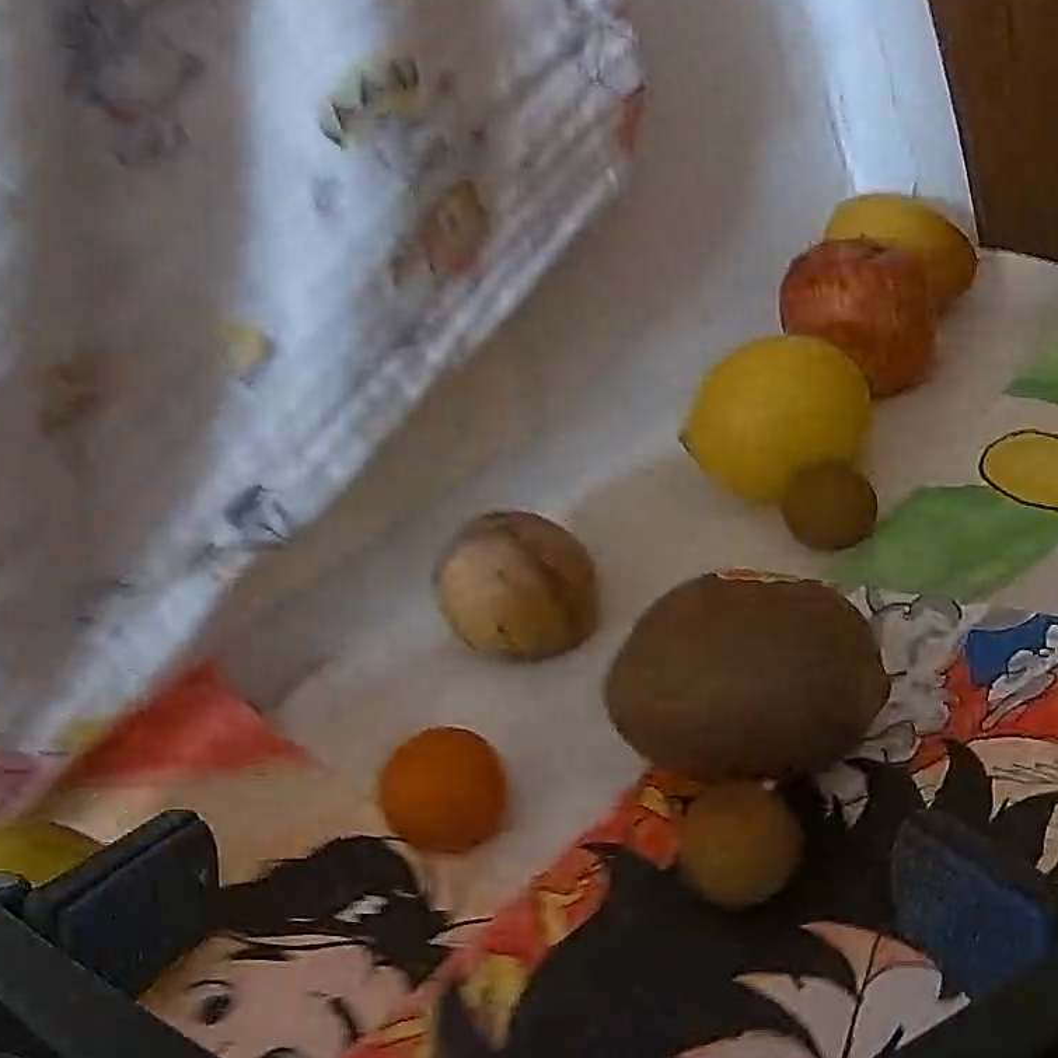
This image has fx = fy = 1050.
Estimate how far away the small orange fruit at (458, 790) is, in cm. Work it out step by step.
Actual size ≈ 3.3 cm
Edge pixels: (377, 790), (506, 790)
Apparent size = 506 - 377 = 129 px
Depth = focal length · actual size / apparent size = 1050 · 3.3 / 129 = 26.9 cm
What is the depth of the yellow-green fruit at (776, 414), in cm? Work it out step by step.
Actual size ≈ 6.2 cm
Edge pixels: (695, 459), (860, 368)
Apparent size = √((860 - 695)² + (459 - 368)²) = 188 px
Depth = focal length · actual size / apparent size = 1050 · 6.2 / 188 = 34.6 cm
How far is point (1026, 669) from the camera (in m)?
0.234
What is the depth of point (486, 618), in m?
0.307
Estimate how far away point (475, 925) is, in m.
0.237
